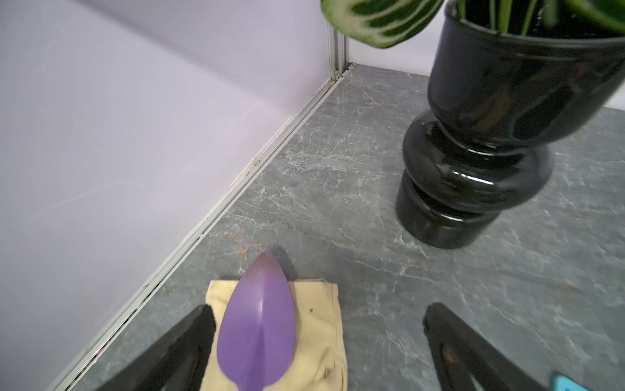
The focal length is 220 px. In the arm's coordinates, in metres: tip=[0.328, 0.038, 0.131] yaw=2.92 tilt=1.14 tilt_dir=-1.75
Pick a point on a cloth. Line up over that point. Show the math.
Cloth: pixel (317, 369)
Going straight down, the gripper lands at: (325, 345)
Error right in the image ≈ -0.007 m
Error up in the image ≈ -0.016 m
Image right, in the arm's axes = (cos(yaw), sin(yaw)) = (cos(2.92), sin(2.92)) = (-0.976, 0.220)
Image up, in the arm's axes = (-sin(yaw), cos(yaw)) = (-0.220, -0.976)
Move = error right · image right + error up · image up = -0.007 · (-0.976, 0.220) + (-0.016) · (-0.220, -0.976) = (0.010, 0.014) m
Goal = tip + move = (0.328, 0.038) + (0.010, 0.014) = (0.338, 0.052) m
Length of the move = √(0.010² + 0.014²) = 0.017 m
Lined up already (within 0.02 m)? 0.017 < 0.02, so yes
